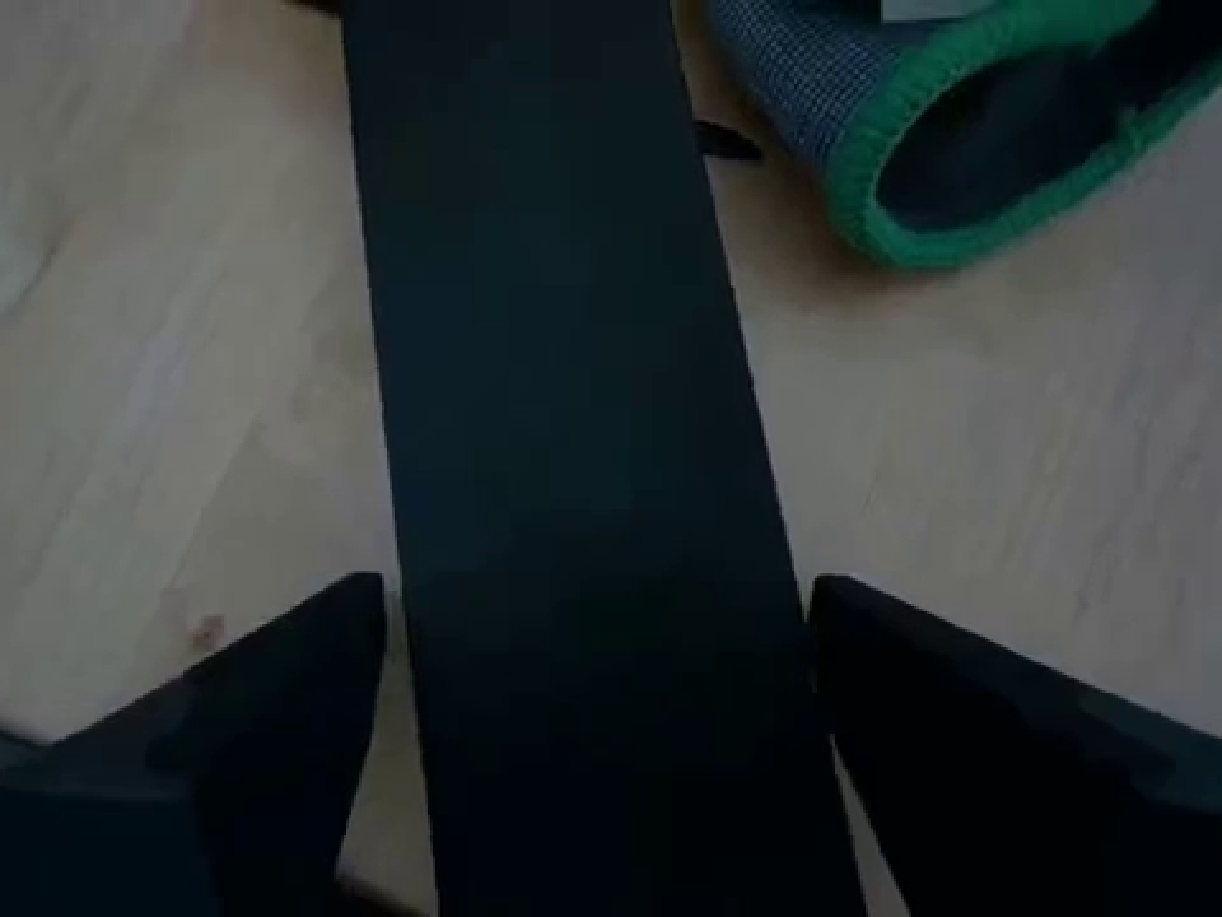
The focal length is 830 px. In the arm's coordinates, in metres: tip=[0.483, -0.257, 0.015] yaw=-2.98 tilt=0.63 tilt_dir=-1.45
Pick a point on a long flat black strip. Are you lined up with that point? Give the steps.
Long flat black strip: at (561, 459)
Going straight down, the gripper lands at: (594, 600)
Offset right in the image ≈ -0.004 m
Offset up in the image ≈ 0.017 m
Image right, in the arm's axes = (cos(yaw), sin(yaw)) = (cos(-2.98), sin(-2.98)) = (-0.987, -0.161)
Image up, in the arm's axes = (-sin(yaw), cos(yaw)) = (0.161, -0.987)
Move = offset right × image right + offset up × image up = -0.004 × (-0.987, -0.161) + 0.017 × (0.161, -0.987) = (0.007, -0.016) m
Goal = tip + move = (0.483, -0.257) + (0.007, -0.016) = (0.490, -0.273) m
Distance to move = √(0.007² + (-0.016)²) = 0.017 m
Lined up (within 0.02 m)? 0.017 < 0.02, so yes
